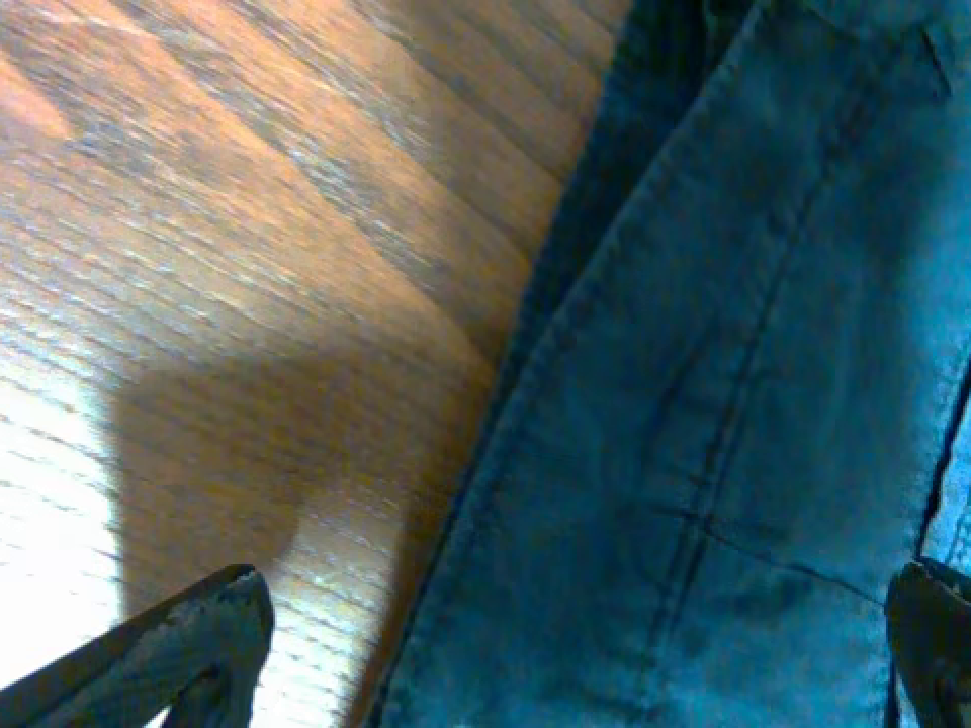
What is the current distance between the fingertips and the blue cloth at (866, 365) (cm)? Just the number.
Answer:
9.4
